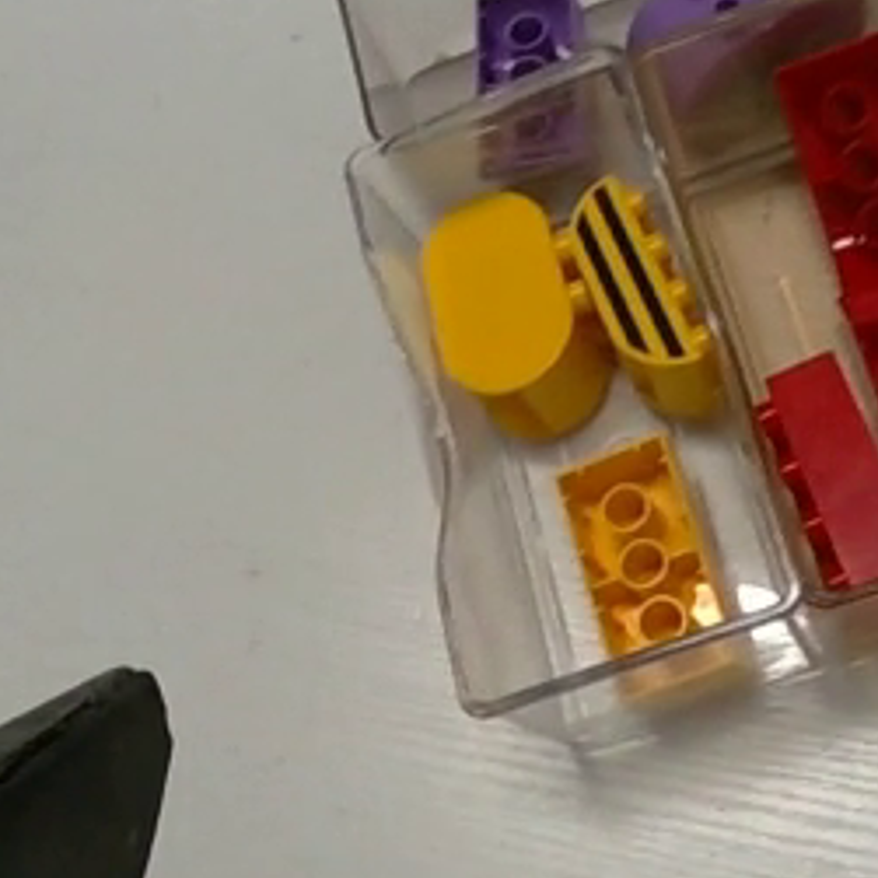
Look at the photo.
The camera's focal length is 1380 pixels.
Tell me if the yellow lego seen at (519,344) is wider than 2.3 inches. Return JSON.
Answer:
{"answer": false}
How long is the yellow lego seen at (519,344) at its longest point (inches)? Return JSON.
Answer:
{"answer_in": 2.7}
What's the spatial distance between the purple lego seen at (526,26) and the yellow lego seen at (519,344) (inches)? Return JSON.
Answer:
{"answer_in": 4.7}
